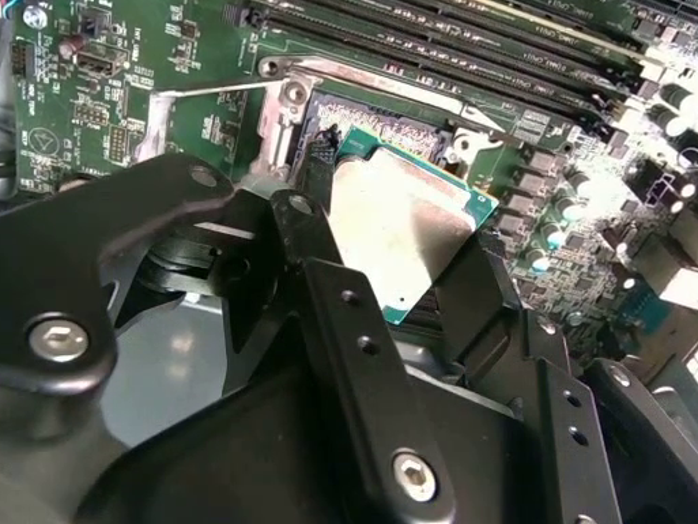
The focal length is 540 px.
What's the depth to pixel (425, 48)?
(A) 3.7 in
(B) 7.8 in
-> B
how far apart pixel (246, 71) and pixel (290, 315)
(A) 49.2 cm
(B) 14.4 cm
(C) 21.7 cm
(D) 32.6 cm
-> B
